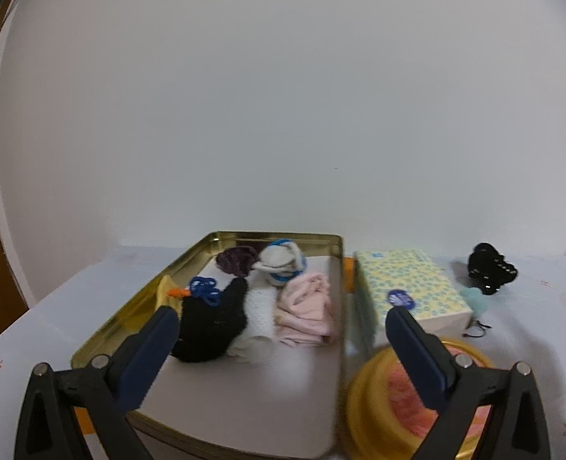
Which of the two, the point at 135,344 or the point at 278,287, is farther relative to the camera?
the point at 278,287

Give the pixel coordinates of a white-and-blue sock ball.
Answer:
(283, 259)

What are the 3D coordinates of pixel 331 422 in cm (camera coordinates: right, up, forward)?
(3.3, -13.1, 13.2)

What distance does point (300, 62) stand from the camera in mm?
285

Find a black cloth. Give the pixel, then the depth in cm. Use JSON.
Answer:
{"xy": [211, 325], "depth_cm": 19.5}

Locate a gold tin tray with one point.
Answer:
(223, 451)

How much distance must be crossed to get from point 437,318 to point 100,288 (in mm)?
426

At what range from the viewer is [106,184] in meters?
0.41

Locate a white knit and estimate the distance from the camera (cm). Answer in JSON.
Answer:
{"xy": [259, 308], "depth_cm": 21.0}

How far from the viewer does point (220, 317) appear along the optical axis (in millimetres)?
201

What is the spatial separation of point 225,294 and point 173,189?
0.793 ft

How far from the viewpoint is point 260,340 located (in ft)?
0.59

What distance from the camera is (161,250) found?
42.1 centimetres

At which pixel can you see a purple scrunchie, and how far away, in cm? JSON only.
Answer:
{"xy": [233, 262], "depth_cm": 31.0}

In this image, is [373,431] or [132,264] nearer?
[373,431]

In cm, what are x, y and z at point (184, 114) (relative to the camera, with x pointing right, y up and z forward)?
(-15.3, 17.9, 33.8)

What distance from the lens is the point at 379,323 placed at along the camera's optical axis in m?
0.17

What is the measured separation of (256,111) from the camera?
32.2 cm

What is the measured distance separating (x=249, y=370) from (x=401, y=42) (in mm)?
423

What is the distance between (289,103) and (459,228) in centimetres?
32.1

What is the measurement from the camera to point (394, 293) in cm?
19.4

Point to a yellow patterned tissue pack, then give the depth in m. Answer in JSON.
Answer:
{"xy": [410, 288], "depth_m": 0.196}

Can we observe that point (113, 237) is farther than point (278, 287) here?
Yes
